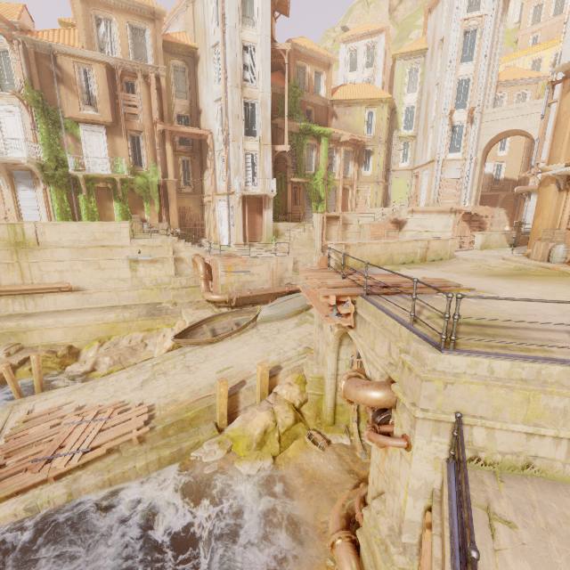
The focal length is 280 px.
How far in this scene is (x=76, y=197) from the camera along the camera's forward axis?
72.1ft

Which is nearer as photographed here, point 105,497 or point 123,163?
point 105,497

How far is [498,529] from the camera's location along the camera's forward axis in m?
3.88

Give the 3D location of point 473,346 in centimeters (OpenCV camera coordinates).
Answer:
(331, 109, 501)

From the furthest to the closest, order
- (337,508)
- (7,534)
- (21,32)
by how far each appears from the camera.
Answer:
(21,32), (7,534), (337,508)

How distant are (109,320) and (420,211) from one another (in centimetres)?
2807

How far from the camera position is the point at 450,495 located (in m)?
4.25

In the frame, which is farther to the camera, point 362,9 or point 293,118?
point 362,9

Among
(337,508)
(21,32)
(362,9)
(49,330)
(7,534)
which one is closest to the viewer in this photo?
(337,508)

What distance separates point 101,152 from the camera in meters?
22.1

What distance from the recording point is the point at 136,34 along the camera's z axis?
21922 millimetres

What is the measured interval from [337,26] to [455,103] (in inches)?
1721

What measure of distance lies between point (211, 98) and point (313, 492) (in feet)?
91.7

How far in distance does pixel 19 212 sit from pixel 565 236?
1336 inches

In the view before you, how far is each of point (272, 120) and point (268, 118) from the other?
110 inches

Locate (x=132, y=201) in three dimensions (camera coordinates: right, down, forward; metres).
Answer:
(-12.73, -6.94, 23.75)

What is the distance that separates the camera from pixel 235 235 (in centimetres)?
2419

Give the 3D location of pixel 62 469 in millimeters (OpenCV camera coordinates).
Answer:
(-7358, 6120, 9438)

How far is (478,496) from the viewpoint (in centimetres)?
433

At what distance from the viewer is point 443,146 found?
28.0 metres

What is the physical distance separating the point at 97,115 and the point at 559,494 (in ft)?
96.2

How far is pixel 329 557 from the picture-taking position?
754cm

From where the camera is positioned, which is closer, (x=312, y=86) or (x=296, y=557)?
(x=296, y=557)
